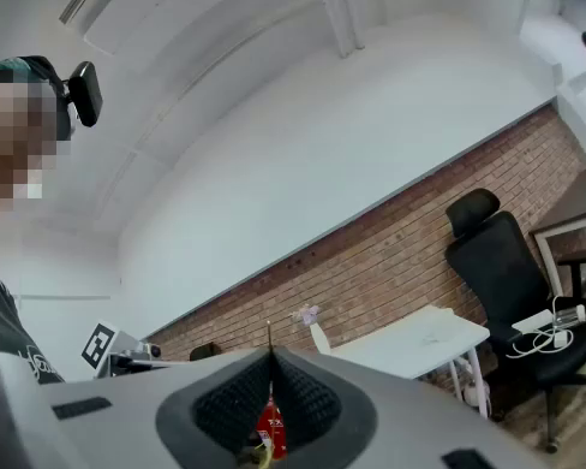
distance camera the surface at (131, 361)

Roughly 125mm.

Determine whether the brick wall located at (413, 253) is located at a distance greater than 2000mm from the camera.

No.

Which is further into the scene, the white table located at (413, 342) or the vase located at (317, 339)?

The vase.

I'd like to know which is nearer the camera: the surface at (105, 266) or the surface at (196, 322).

The surface at (196, 322).

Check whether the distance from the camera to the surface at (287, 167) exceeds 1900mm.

No.

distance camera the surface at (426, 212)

Roughly 1071mm.

